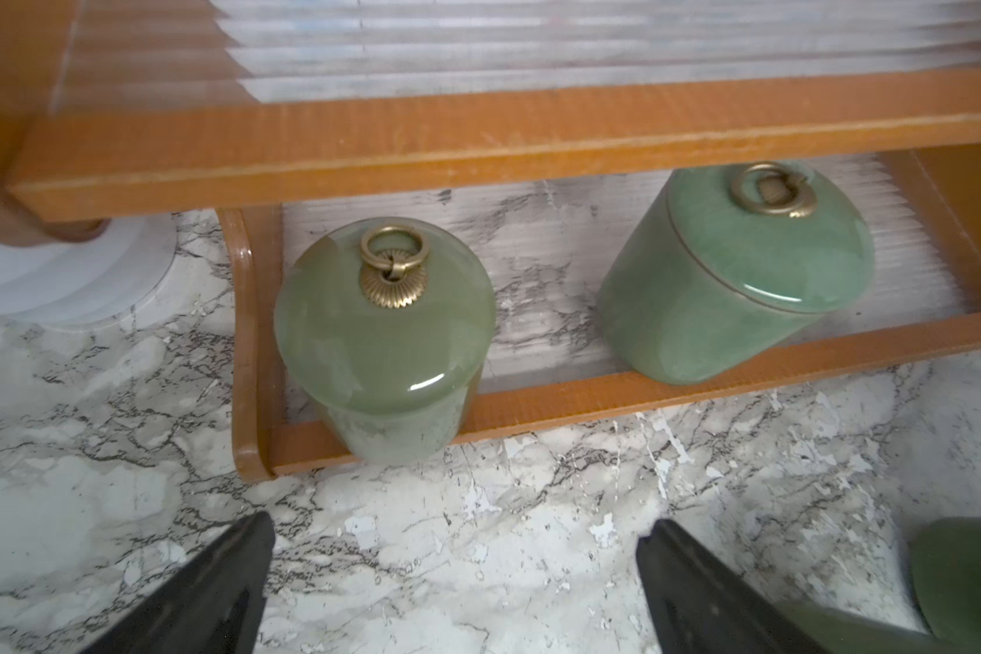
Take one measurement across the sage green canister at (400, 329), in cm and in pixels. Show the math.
True size ≈ 6.9 cm
Edge pixels: (309, 395), (484, 269)
Size in pixels = √((484 − 309)² + (395 − 269)²) = 216 px
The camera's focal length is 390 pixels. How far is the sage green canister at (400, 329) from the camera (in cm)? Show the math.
Depth = focal length × true size / size in pixels = 390 × 6.9 / 216 = 12.5 cm
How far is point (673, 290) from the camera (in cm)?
16.3
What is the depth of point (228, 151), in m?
0.076
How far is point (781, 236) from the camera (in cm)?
14.3
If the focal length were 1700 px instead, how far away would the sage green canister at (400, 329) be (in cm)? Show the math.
Depth = focal length × true size / size in pixels = 1700 × 6.9 / 216 = 54.3 cm
